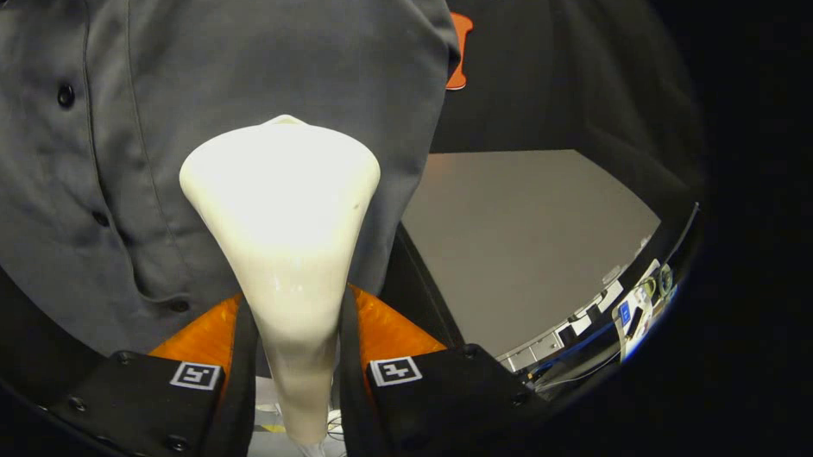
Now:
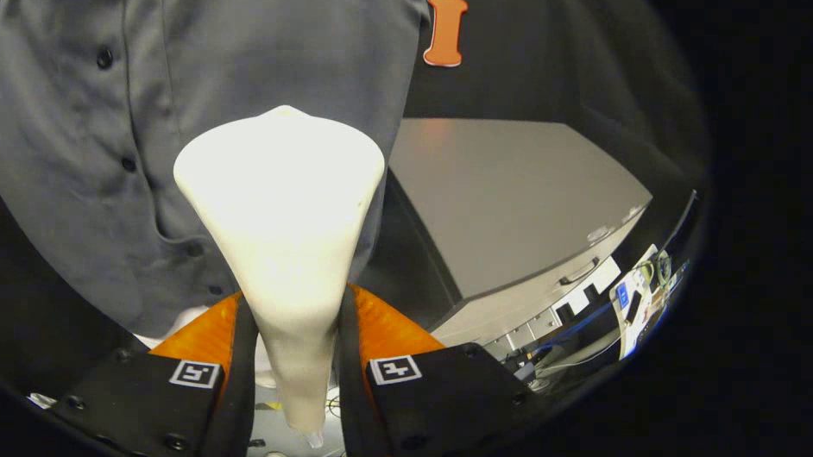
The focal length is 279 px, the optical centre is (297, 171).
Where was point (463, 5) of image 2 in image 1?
[468, 24]
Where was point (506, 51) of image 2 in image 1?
[508, 64]
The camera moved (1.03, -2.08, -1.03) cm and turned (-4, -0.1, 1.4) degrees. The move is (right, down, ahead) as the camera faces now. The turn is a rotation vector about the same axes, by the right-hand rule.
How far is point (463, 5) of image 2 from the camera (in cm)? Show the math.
Same point in image 1: (468, 24)
Lens distortion: too large to triangulate
Estimated depth ~ 70.0 cm
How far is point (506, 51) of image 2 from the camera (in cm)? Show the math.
Same point in image 1: (508, 64)
Lens distortion: too large to triangulate
Estimated depth ~ 80.1 cm
